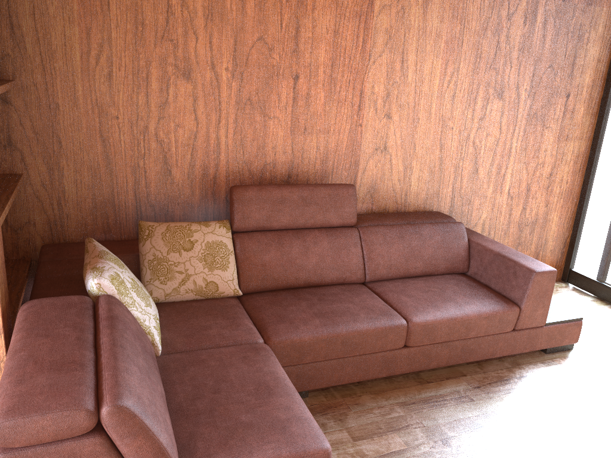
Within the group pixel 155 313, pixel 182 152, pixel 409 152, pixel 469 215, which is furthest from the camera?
pixel 469 215

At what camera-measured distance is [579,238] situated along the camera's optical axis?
11.7 feet

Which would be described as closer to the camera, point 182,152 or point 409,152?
point 182,152

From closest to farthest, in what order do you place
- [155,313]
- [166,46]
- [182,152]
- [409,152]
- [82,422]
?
[82,422] < [155,313] < [166,46] < [182,152] < [409,152]

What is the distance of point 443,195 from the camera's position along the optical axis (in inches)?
122

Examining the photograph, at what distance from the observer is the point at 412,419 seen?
2.08 m

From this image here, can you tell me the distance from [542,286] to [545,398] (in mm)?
505

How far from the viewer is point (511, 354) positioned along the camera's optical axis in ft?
8.35

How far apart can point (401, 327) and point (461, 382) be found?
0.42 m

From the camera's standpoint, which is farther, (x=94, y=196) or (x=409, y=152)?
(x=409, y=152)

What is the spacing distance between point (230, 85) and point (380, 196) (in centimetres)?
102

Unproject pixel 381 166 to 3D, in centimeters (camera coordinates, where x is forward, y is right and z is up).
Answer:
(287, 37, 36)

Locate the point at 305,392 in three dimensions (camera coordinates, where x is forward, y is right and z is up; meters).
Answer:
(2.16, -0.04, -0.65)

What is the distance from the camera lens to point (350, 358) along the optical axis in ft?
7.14

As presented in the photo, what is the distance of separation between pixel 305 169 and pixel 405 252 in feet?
2.17

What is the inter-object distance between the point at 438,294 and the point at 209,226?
1.11 meters

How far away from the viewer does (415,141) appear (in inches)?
114

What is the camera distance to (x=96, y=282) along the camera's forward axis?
5.54 ft

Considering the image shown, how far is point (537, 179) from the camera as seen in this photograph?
333 centimetres

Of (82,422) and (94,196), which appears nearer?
(82,422)

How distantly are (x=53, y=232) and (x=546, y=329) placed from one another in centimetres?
235

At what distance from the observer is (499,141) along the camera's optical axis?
313 cm

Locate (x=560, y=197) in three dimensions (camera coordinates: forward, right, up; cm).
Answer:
(345, 161, 23)
